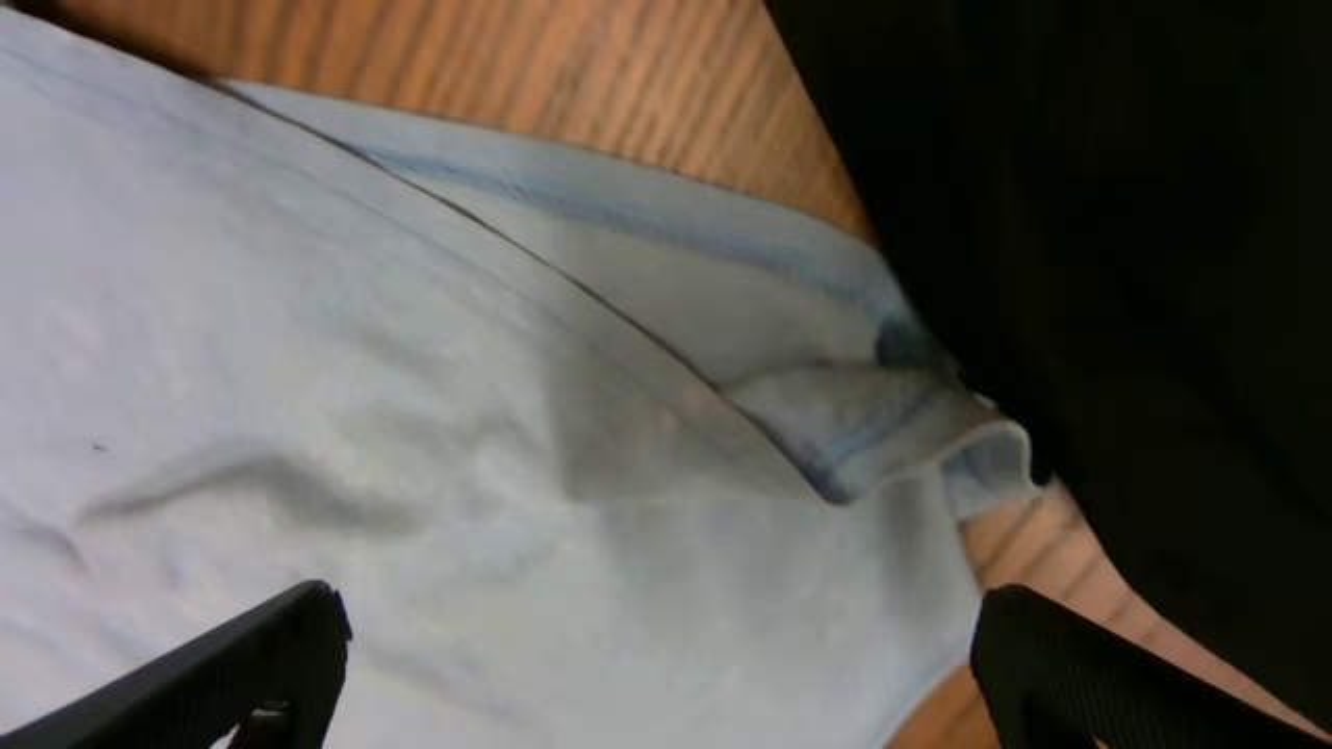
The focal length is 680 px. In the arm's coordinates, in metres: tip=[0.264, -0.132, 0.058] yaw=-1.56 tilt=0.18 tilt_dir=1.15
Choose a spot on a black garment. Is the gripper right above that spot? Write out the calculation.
Black garment: pixel (1085, 142)
Where the gripper would land: (705, 438)
Gap right in the picture ≈ 0.067 m
Gap up in the picture ≈ 0.063 m
Picture right, in the arm's axes = (cos(yaw), sin(yaw)) = (cos(-1.56), sin(-1.56)) = (0.011, -1.000)
Picture up, in the arm's axes = (-sin(yaw), cos(yaw)) = (1.000, 0.011)
Move = gap right * picture right + gap up * picture up = 0.067 * (0.011, -1.000) + 0.063 * (1.000, 0.011) = (0.064, -0.066) m
Target = tip + move = (0.264, -0.132) + (0.064, -0.066) = (0.328, -0.198) m
Distance to move = sqrt(0.064^2 + (-0.066)^2) = 0.092 m
Lined up (within 0.02 m)? 0.092 >= 0.02, so no
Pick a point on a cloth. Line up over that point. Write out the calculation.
Cloth: pixel (479, 375)
Where the gripper would land: (705, 438)
Gap right in the picture ≈ -0.056 m
Gap up in the picture ≈ 0.009 m
Picture right, in the arm's axes = (cos(yaw), sin(yaw)) = (cos(-1.56), sin(-1.56)) = (0.011, -1.000)
Picture up, in the arm's axes = (-sin(yaw), cos(yaw)) = (1.000, 0.011)
Move = gap right * picture right + gap up * picture up = -0.056 * (0.011, -1.000) + 0.009 * (1.000, 0.011) = (0.008, 0.056) m
Target = tip + move = (0.264, -0.132) + (0.008, 0.056) = (0.272, -0.076) m
Distance to move = sqrt(0.008^2 + 0.056^2) = 0.057 m
Lined up before moving (within 0.02 m)? 0.057 >= 0.02, so no
